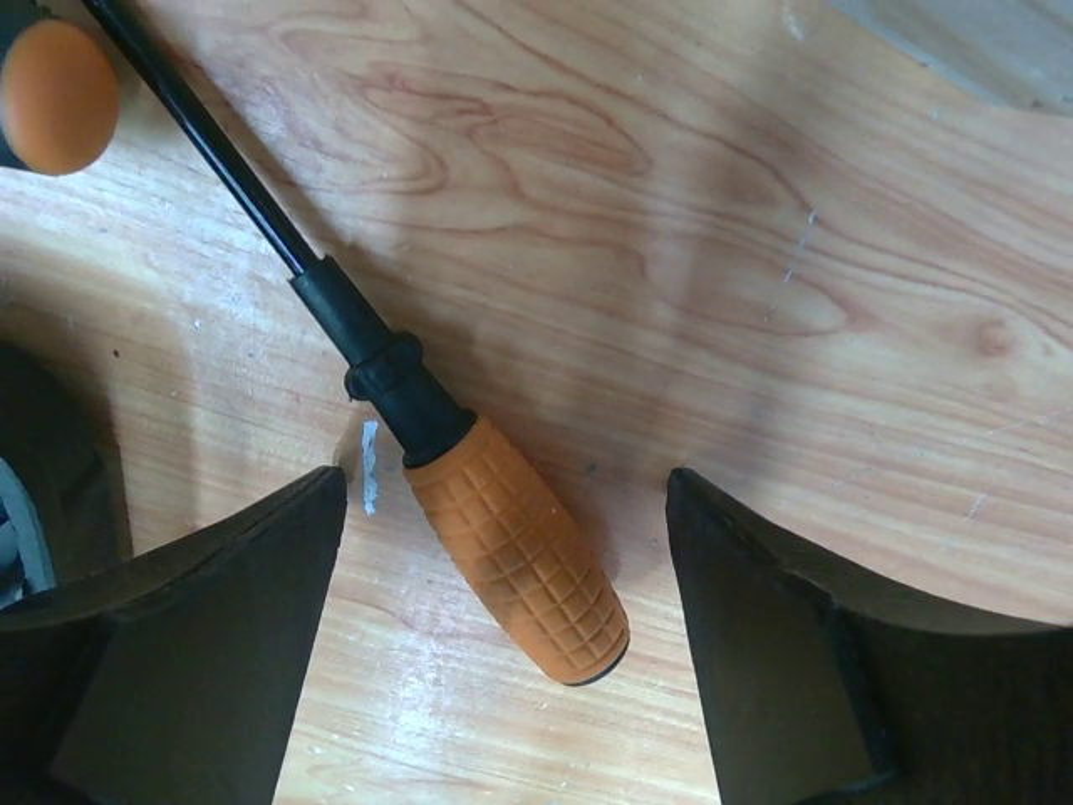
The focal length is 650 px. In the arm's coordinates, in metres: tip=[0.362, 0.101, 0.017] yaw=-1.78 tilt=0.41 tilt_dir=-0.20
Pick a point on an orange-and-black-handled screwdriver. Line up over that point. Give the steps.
Orange-and-black-handled screwdriver: pixel (523, 554)
Spot straight below the gripper: (503, 483)
Gap right in the picture ≈ 0.006 m
Gap up in the picture ≈ -0.002 m
Picture right, in the arm's axes = (cos(yaw), sin(yaw)) = (cos(-1.78), sin(-1.78)) = (-0.208, -0.978)
Picture up, in the arm's axes = (-sin(yaw), cos(yaw)) = (0.978, -0.208)
Move = gap right × picture right + gap up × picture up = 0.006 × (-0.208, -0.978) + (-0.002) × (0.978, -0.208) = (-0.003, -0.005) m
New position = tip + move = (0.362, 0.101) + (-0.003, -0.005) = (0.359, 0.096) m
Length of the move = √((-0.003)² + (-0.005)²) = 0.006 m
Lined up before the move (within 0.02 m)? 0.006 < 0.02, so yes
